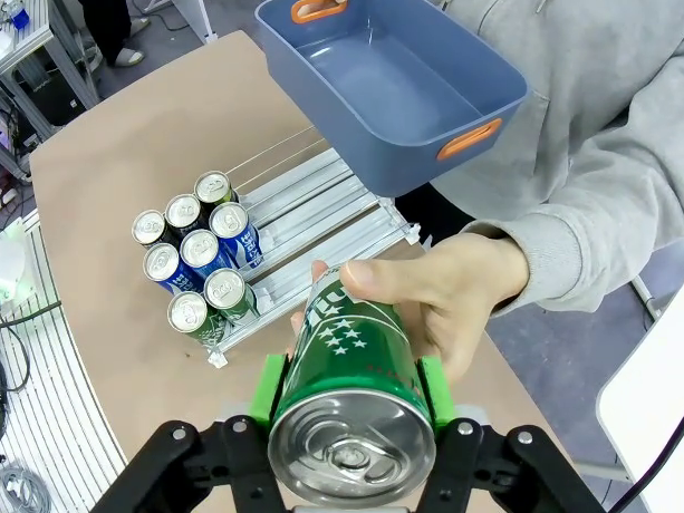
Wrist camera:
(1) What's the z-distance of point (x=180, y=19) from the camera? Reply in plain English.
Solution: Point (x=180, y=19) sits 210.5 cm from the camera.
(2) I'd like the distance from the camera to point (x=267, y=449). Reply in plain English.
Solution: From the look of it, point (x=267, y=449) is 9.9 cm from the camera.
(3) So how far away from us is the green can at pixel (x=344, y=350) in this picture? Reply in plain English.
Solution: Seen from the camera, the green can at pixel (x=344, y=350) lies at a depth of 11.6 cm.
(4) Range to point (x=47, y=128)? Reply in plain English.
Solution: The picture puts point (x=47, y=128) at a depth of 149.5 cm.
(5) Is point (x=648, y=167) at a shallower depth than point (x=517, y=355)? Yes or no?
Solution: Yes.
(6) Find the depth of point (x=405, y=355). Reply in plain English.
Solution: The z-distance from the camera to point (x=405, y=355) is 12.6 cm.
